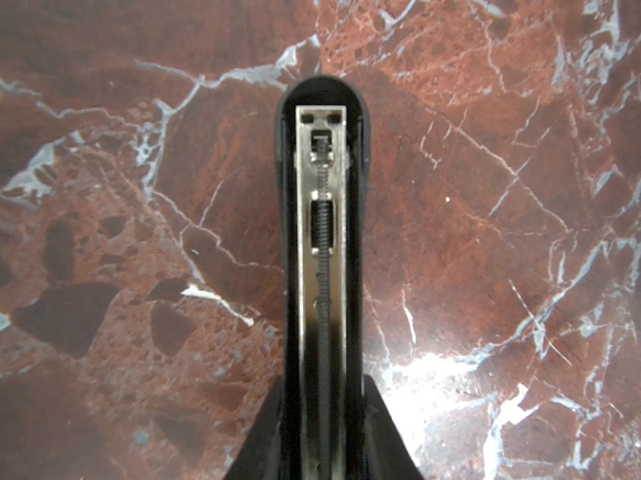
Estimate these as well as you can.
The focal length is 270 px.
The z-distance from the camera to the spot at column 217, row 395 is 98 millimeters.
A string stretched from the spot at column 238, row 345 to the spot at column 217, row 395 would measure 18 millimeters.
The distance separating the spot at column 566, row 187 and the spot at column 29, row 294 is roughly 207 millimeters.
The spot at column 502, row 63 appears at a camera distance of 109 millimeters.
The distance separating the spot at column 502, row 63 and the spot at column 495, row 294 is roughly 89 millimeters.
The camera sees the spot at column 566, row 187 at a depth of 112 millimeters.
